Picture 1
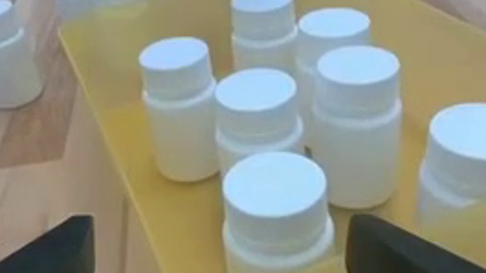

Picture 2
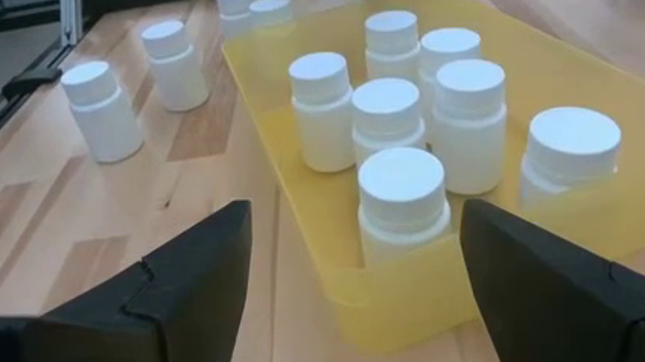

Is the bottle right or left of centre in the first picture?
right
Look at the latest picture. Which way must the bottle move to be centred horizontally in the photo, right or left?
left
